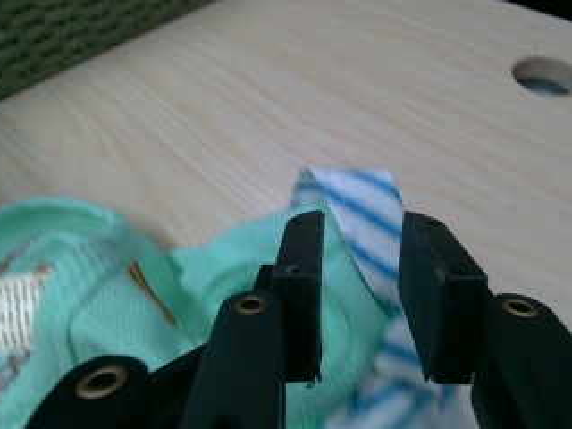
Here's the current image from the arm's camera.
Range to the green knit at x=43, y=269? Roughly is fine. I'd say 19 cm.
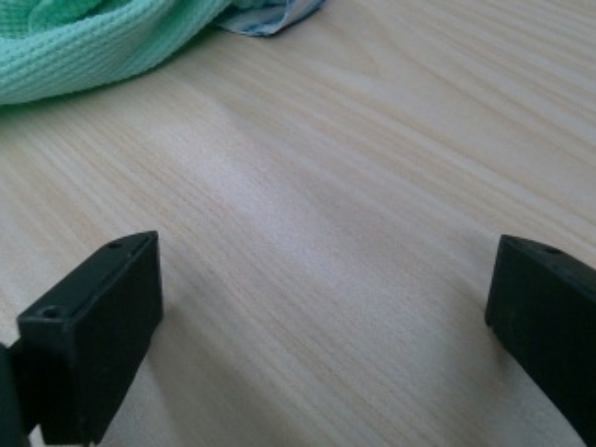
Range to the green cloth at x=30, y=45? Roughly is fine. I'd say 12 cm.
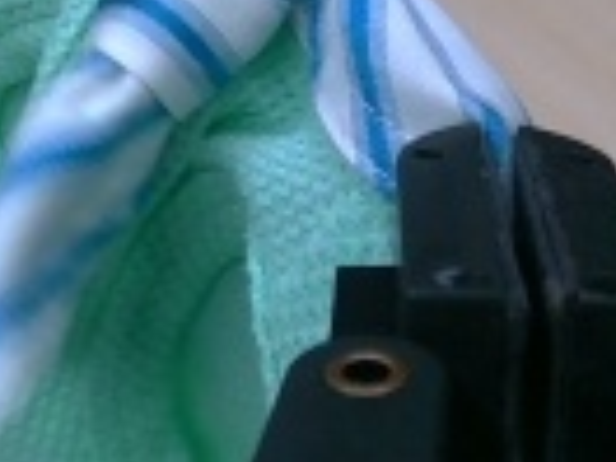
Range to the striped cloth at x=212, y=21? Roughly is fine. I'd say 13 cm.
